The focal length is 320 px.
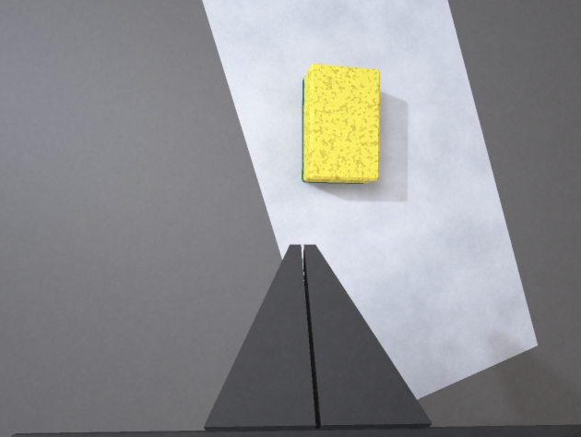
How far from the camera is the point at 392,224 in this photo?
0.281 meters

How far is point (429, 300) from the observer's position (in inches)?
11.34

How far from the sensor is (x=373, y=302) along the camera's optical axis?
278 mm

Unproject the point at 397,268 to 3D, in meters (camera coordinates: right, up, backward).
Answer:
(0.095, -0.045, -0.282)

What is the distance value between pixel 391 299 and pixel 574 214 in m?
0.210

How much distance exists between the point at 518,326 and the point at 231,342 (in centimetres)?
27.2

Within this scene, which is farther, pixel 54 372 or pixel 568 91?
pixel 568 91

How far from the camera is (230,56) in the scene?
25.4cm

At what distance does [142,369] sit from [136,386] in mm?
14

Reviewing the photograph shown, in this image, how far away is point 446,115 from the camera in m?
0.290

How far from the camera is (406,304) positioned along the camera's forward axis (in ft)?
0.931

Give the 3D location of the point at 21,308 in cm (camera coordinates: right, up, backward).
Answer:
(-19.7, -6.6, -22.8)

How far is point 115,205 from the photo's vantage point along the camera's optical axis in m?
0.239

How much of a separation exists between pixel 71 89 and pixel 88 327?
17.9 centimetres

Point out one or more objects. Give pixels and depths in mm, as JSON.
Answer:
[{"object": "sponge", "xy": [340, 125], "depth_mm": 240}]

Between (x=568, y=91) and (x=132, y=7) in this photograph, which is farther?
(x=568, y=91)

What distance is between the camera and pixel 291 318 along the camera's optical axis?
0.299 ft
